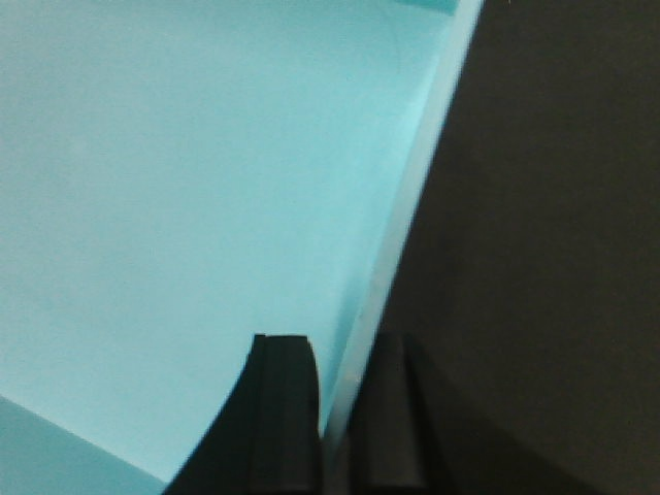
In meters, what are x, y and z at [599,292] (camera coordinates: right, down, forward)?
(0.200, 0.046, 0.384)

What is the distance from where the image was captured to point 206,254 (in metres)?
0.210

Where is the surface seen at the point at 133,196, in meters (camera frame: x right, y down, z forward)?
(-0.083, -0.015, 0.216)

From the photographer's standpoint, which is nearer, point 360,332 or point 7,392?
point 360,332

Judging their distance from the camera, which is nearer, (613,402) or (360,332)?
(360,332)

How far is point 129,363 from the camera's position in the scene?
216 millimetres

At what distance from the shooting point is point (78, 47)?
0.741 ft

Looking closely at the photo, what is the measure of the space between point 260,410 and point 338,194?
0.136 metres

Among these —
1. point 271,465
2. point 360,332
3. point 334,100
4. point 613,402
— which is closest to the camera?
point 271,465

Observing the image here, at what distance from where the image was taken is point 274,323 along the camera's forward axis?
0.678 ft

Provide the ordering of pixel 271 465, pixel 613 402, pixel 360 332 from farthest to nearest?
pixel 613 402 → pixel 360 332 → pixel 271 465

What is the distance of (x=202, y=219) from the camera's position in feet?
0.693

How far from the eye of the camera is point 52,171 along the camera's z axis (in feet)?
0.744

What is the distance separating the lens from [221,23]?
213 mm

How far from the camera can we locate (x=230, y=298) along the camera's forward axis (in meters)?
0.210

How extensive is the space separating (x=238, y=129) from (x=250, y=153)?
11 mm

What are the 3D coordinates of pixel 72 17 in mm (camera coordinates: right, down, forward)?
(-115, -95, 229)

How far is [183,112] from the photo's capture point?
21.4cm

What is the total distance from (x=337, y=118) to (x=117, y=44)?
0.335 ft

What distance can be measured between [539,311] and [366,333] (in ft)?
1.053

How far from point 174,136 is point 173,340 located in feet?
0.281

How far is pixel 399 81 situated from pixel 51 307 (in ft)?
0.579

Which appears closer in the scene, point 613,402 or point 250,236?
point 250,236
